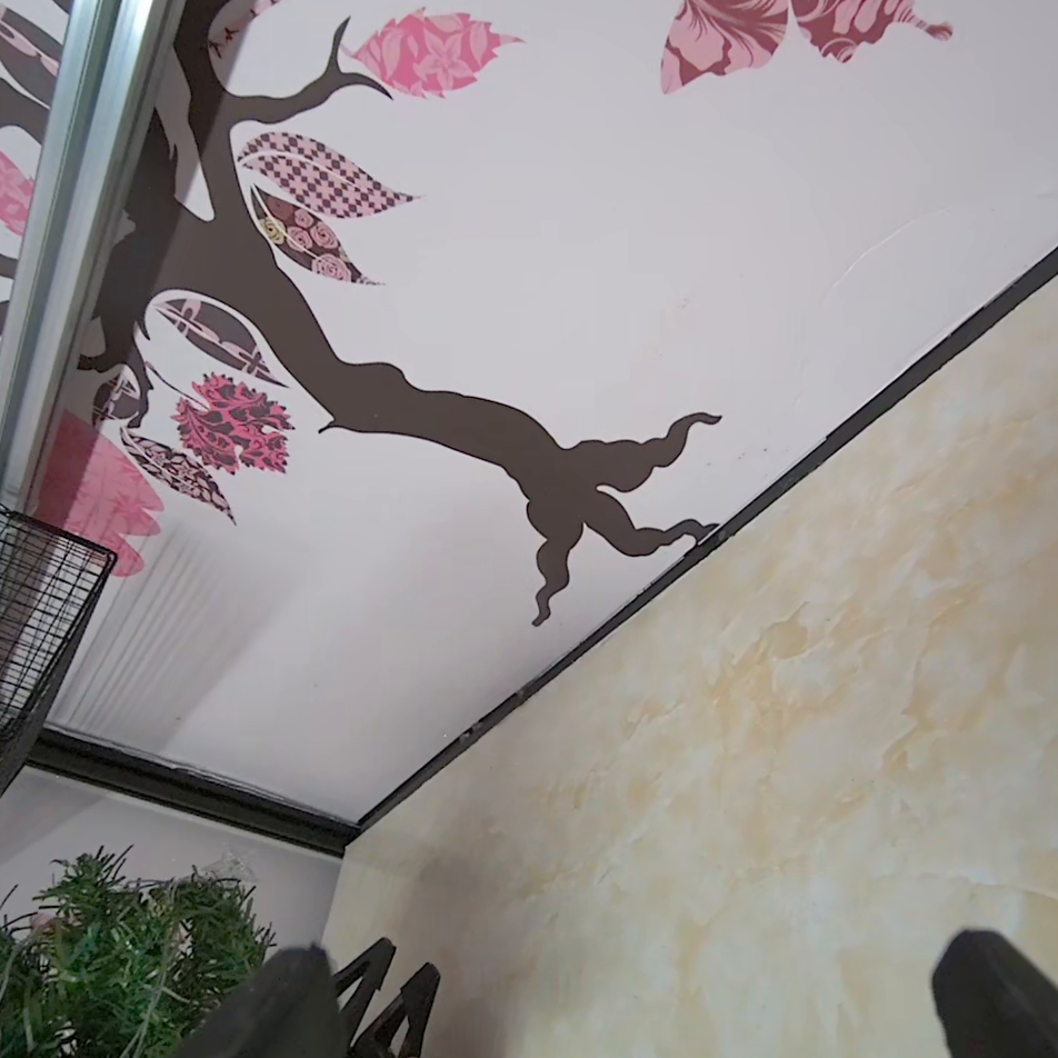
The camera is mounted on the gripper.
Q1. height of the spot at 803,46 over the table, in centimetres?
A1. 16

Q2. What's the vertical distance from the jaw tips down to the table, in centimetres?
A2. 23

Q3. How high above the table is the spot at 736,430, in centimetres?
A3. 3

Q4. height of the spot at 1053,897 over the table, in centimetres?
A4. 0

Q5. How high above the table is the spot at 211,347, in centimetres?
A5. 34

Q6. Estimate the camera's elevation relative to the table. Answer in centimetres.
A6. 29

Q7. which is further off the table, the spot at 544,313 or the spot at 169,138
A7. spot at 169,138

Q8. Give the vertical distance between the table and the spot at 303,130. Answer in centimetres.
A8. 34

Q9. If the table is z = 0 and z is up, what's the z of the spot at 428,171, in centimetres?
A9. 28

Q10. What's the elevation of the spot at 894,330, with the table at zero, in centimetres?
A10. 0

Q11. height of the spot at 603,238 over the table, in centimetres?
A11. 18

